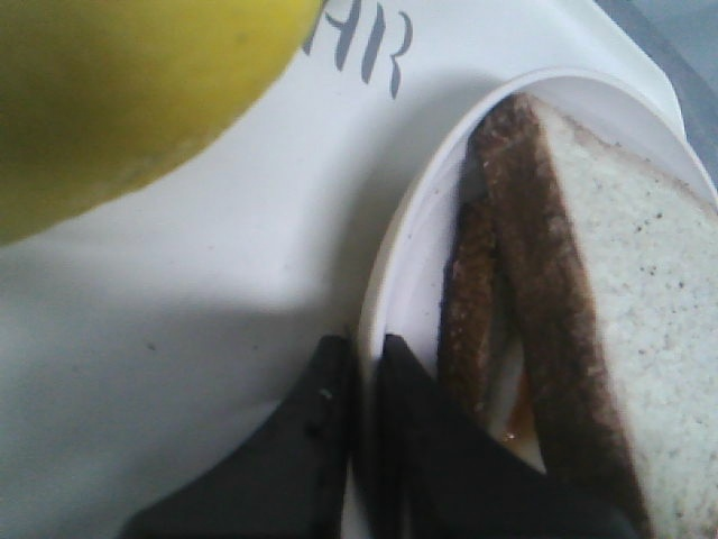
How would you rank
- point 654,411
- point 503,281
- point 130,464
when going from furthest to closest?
point 503,281
point 654,411
point 130,464

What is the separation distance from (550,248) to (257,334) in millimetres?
76

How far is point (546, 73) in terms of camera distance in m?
0.17

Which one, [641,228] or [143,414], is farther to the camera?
[641,228]

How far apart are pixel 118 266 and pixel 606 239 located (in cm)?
12.1

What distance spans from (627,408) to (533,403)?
0.02 m

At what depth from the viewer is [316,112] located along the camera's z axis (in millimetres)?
150

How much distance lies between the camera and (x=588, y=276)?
0.447 ft

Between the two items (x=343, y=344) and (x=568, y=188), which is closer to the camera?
(x=343, y=344)

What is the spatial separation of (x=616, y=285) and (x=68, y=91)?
0.428 feet

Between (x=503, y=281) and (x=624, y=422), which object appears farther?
(x=503, y=281)

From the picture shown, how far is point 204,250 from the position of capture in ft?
0.40

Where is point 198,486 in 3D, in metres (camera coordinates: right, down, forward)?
(-0.019, 0.029, 0.067)

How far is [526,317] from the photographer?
0.14m

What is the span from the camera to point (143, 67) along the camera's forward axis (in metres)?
0.06

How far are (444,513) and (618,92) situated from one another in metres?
0.18

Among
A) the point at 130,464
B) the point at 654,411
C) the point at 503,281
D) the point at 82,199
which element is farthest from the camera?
the point at 503,281

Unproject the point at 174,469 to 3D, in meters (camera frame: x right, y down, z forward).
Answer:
(-0.037, 0.045, 0.111)

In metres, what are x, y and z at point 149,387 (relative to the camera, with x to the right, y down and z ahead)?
(-0.042, 0.028, 0.110)

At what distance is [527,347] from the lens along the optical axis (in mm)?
138

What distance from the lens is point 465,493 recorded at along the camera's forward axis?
0.06 meters

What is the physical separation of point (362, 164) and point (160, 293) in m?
0.07

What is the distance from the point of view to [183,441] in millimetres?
113
